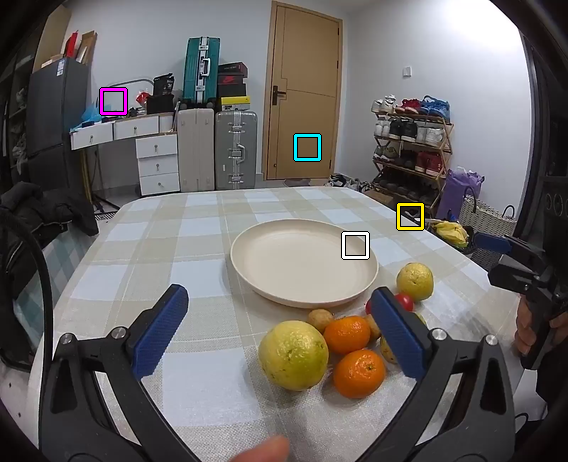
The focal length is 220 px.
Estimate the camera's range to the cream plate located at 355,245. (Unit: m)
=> ~0.33 meters.
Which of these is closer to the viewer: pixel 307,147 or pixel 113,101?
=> Pixel 113,101.
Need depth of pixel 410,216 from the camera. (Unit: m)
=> ~1.44 meters.
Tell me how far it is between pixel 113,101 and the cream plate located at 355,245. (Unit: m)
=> ~2.54 meters.
